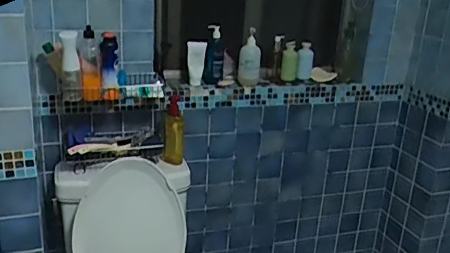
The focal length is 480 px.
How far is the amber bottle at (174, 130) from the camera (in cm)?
156.4
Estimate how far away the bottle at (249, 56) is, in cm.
167.5
